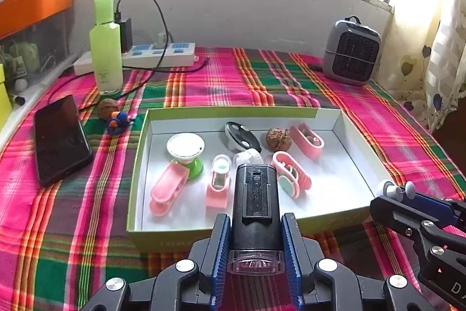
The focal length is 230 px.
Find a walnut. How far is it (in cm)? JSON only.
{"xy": [278, 139], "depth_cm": 24.5}
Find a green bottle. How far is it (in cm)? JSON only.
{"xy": [105, 50], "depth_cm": 25.9}
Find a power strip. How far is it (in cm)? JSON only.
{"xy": [158, 54], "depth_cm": 37.3}
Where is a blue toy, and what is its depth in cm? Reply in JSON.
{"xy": [118, 121], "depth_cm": 23.9}
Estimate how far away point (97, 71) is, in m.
0.273
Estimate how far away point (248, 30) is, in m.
0.555
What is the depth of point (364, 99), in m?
0.423
